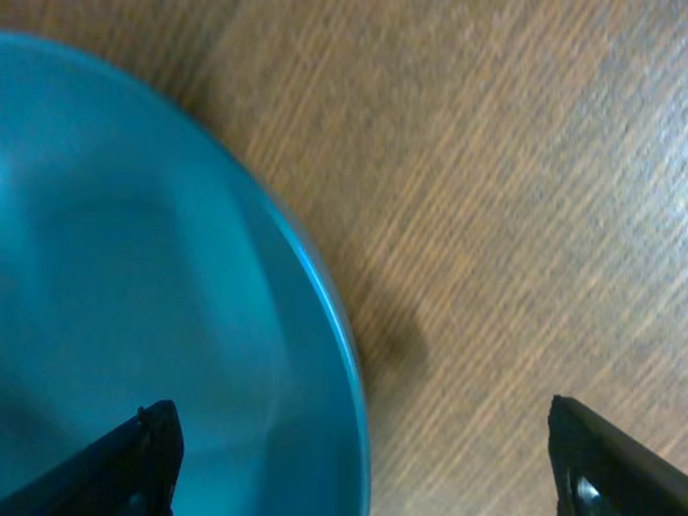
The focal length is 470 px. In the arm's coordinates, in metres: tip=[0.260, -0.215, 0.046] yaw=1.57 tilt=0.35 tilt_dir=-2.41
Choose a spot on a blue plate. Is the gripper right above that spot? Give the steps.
Blue plate: pixel (118, 287)
Going straight down, the gripper lands at: (396, 335)
Gap right in the image ≈ -0.103 m
Gap up in the image ≈ 0.010 m
Image right, in the arm's axes = (cos(yaw), sin(yaw)) = (cos(1.57), sin(1.57)) = (0.001, 1.000)
Image up, in the arm's axes = (-sin(yaw), cos(yaw)) = (-1.000, 0.001)
Move = gap right * image right + gap up * image up = -0.103 * (0.001, 1.000) + 0.010 * (-1.000, 0.001) = (-0.010, -0.103) m
Goal = tip + move = (0.260, -0.215) + (-0.010, -0.103) = (0.250, -0.318) m
Distance to move = sqrt((-0.010)^2 + (-0.103)^2) = 0.103 m
Lined up (within 0.02 m)? 0.103 >= 0.02, so no
